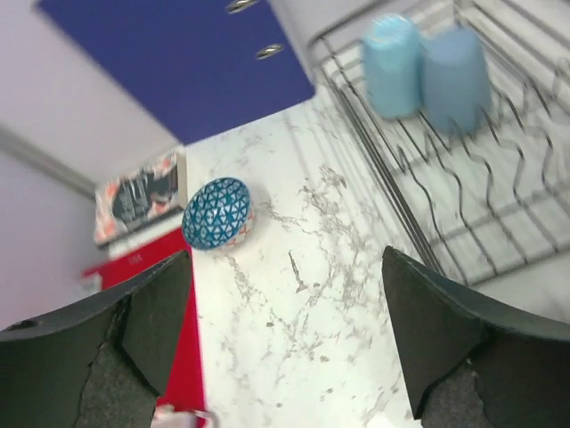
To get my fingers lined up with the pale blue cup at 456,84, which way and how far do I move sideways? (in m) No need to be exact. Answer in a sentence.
The arm's lateral step to align the jaws with the pale blue cup at 456,84 is 0.18 meters right.
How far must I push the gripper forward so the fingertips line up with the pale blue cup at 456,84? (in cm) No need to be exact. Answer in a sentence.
Along where the gripper points, the separation between its tips and the pale blue cup at 456,84 is 27 centimeters.
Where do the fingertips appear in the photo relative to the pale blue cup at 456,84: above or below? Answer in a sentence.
The fingertips appear below the pale blue cup at 456,84 in the photo.
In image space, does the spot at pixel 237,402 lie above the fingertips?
No.
